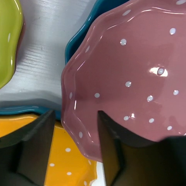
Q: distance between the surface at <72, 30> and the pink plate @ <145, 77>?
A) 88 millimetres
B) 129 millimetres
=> A)
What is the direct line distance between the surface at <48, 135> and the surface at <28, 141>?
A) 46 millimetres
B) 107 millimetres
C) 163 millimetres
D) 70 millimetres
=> A)
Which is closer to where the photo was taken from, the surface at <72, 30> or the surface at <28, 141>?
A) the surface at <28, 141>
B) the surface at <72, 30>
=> A)
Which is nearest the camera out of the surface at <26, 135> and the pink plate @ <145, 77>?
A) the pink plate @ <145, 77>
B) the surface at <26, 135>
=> B)
